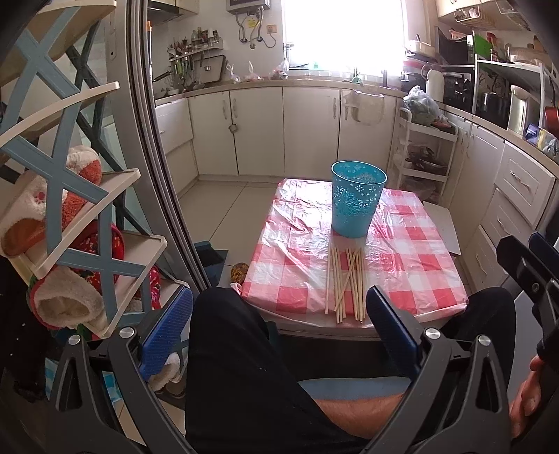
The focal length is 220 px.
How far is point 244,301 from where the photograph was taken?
38.3 cm

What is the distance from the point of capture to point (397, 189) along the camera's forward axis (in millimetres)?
1191

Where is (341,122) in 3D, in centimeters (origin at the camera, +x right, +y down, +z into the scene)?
(41.5, -67.6, 123.2)

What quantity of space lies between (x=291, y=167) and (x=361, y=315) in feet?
4.375

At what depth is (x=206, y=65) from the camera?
1448 millimetres

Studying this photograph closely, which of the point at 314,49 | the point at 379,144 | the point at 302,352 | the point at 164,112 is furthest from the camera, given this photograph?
the point at 314,49

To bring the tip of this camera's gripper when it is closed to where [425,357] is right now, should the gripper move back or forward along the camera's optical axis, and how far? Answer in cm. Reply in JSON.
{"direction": "back", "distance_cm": 7.8}

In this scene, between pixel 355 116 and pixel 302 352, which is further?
pixel 355 116

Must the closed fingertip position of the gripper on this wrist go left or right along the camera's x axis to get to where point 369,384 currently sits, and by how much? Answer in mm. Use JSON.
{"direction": "right", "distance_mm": 168}

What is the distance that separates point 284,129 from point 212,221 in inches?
30.63

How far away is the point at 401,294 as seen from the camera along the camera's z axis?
36.6 centimetres

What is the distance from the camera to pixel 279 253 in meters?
0.479

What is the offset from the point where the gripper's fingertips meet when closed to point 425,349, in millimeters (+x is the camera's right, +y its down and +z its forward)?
(56, 12, -73)

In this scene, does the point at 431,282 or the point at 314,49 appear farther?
the point at 314,49

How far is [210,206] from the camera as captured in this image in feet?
4.747

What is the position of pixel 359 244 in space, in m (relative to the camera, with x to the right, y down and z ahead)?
(0.199, 0.043, 0.496)

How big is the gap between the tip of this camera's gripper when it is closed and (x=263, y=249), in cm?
36.2

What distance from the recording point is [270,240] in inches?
20.20

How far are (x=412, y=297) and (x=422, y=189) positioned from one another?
3.734ft

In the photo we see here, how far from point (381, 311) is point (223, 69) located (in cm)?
206.6

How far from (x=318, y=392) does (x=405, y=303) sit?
23.4 cm

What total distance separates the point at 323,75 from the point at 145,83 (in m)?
1.686

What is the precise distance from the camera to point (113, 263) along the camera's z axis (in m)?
0.268

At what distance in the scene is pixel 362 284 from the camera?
396 mm

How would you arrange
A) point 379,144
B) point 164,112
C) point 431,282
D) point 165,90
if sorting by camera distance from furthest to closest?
point 165,90 → point 379,144 → point 164,112 → point 431,282

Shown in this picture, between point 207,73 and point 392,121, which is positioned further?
point 207,73

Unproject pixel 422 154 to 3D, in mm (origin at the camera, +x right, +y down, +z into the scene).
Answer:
(919, -455, 1083)
